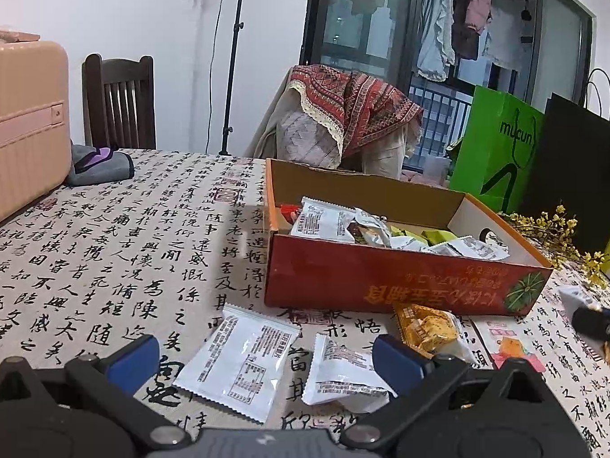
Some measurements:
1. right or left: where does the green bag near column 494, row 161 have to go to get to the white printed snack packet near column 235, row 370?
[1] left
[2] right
[1] left
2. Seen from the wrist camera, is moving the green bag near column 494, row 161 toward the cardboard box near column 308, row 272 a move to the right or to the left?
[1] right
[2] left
[2] left
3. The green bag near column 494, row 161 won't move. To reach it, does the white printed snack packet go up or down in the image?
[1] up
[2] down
[1] up
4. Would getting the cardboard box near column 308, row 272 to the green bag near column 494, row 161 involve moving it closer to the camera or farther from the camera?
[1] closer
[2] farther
[2] farther
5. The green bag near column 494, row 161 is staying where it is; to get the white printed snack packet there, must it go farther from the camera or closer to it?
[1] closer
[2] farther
[2] farther
